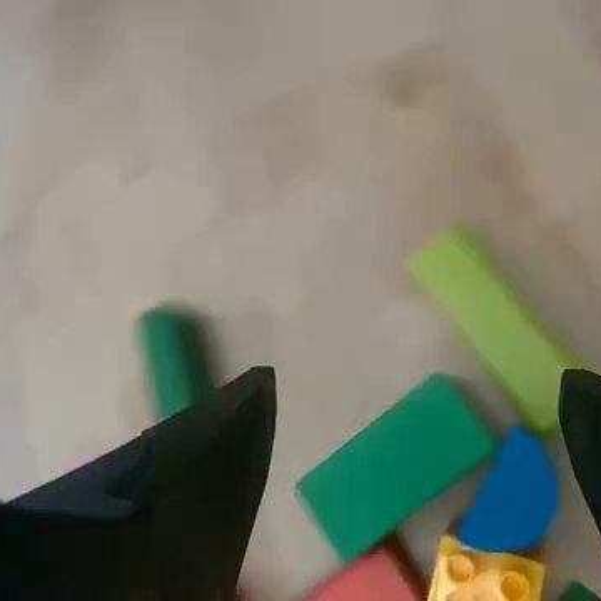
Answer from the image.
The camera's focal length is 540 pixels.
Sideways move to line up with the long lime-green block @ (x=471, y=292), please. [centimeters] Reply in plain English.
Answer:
Laterally, the long lime-green block @ (x=471, y=292) lies away from the gripper tips by 2.3 centimeters to the right.
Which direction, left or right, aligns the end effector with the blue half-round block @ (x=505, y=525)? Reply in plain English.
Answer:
Relative to the gripper, the blue half-round block @ (x=505, y=525) is on the right.
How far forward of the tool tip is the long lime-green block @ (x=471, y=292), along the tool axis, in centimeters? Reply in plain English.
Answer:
Looking down the gripper's axis, the fingertips are behind the long lime-green block @ (x=471, y=292) by 7.8 centimeters.
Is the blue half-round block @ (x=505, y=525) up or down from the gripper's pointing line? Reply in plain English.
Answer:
To aim directly at the blue half-round block @ (x=505, y=525), the end effector must shift, in its own frame, down.
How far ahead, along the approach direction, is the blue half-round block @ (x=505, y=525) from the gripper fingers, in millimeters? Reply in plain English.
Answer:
The forward distance from the fingertips along the gripper's axis to the blue half-round block @ (x=505, y=525) is 33 millimeters.
